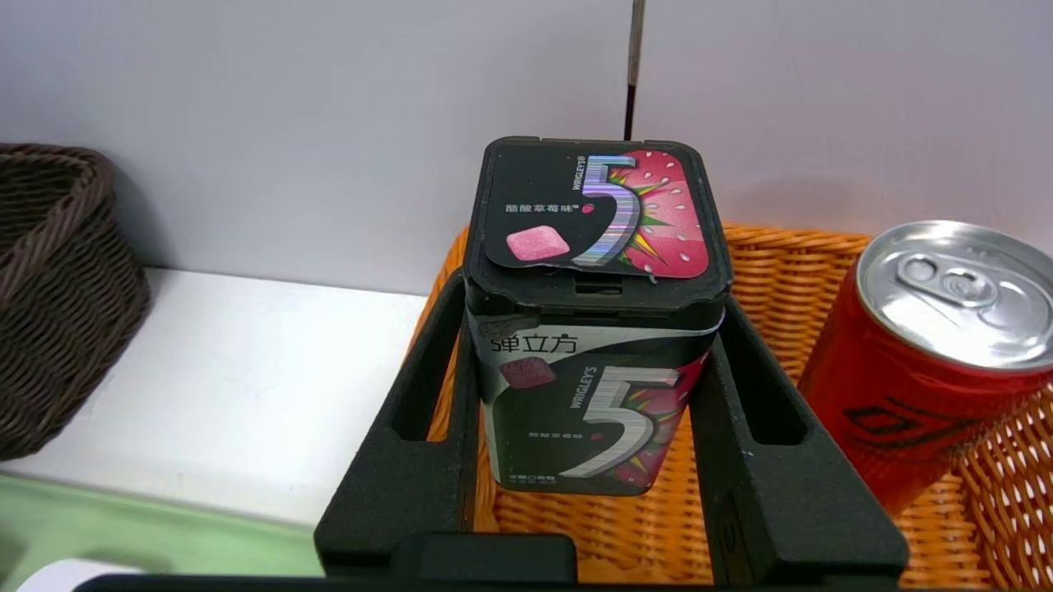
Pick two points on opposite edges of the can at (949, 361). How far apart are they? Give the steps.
Real size ≈ 5.8 cm
Edge pixels: (859, 258), (1001, 421)
Apparent size = sqrt((1001 - 859)^2 + (421 - 258)^2) = 216 px
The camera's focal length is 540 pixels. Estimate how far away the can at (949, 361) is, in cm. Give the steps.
Depth = focal length * real size / apparent size = 540 * 5.8 / 216 = 14.5 cm
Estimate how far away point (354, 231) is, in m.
0.34
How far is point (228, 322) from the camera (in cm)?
37.1
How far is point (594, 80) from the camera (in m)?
0.23
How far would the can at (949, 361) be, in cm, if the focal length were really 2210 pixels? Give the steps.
Depth = focal length * real size / apparent size = 2210 * 5.8 / 216 = 59.3 cm
